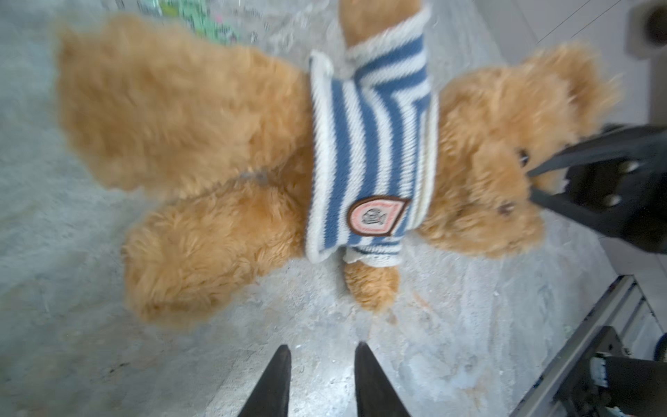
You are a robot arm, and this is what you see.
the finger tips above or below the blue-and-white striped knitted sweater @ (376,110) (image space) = below
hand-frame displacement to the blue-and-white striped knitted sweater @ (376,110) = right by 32 mm, up by 81 mm, forward by 82 mm
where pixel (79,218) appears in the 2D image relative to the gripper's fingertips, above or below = above
